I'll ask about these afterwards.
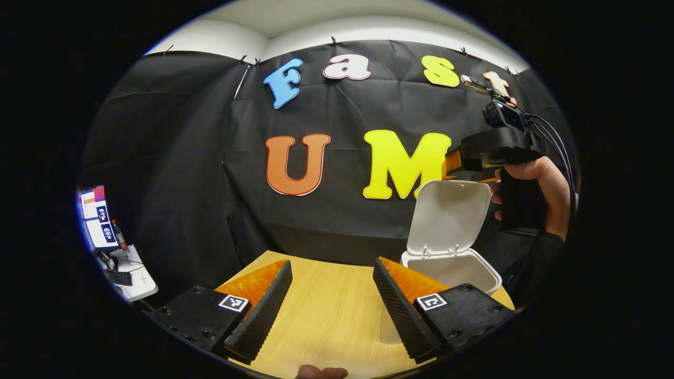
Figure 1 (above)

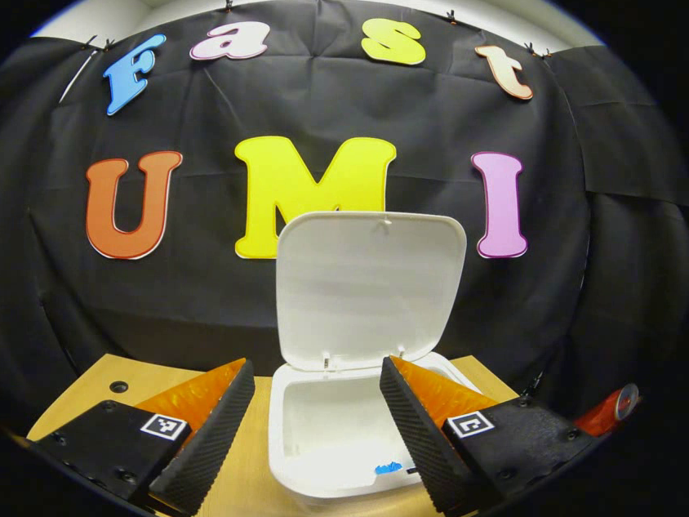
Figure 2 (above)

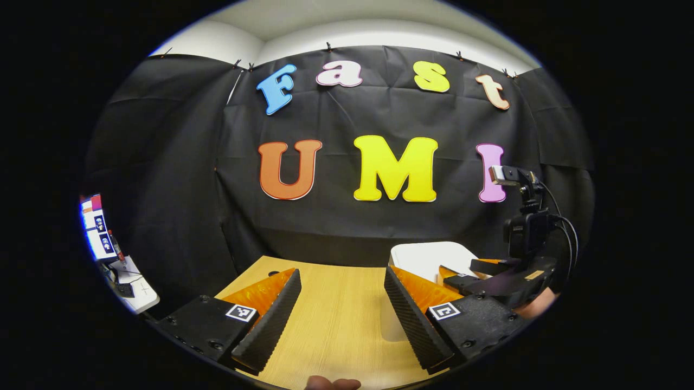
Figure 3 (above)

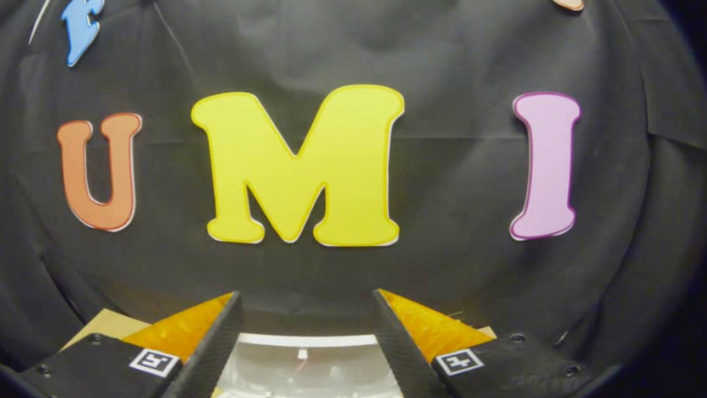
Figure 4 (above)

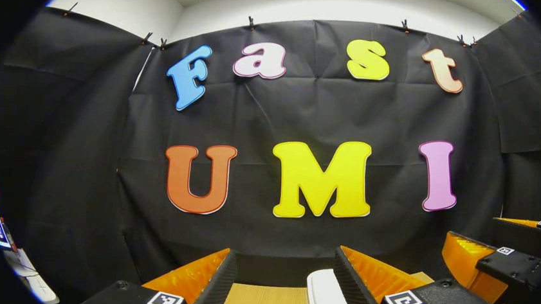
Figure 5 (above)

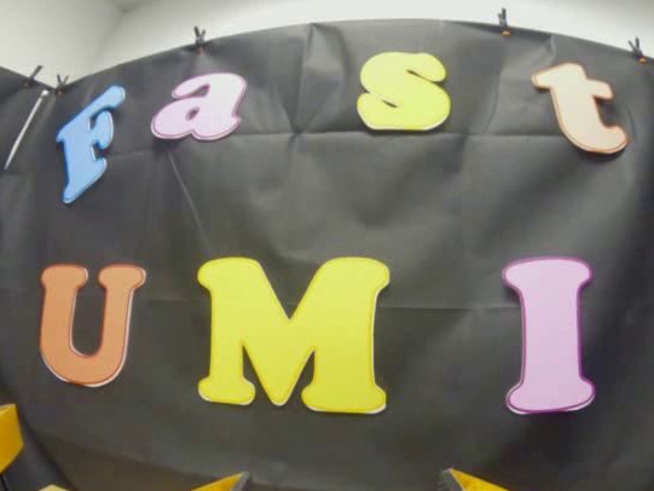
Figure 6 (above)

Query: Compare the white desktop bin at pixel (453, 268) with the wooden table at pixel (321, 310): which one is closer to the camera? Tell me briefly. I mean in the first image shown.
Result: The white desktop bin is nearer.
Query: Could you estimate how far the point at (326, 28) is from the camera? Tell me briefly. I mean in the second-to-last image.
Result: Its depth is about 78.3 centimetres.
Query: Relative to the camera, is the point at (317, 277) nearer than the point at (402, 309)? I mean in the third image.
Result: No.
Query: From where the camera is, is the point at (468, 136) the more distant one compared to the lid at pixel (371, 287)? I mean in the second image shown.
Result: Yes.
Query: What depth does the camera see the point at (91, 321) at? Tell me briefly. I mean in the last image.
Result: Around 72.4 centimetres.
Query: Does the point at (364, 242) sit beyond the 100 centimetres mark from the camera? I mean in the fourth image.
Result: No.
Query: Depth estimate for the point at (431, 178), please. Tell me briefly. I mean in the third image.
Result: The camera is 60.2 centimetres from the point at (431, 178).
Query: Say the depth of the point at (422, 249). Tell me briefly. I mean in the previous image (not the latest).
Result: 52.6 centimetres from the camera.
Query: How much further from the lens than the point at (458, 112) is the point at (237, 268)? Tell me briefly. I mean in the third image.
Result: Looks like 15.5 centimetres.
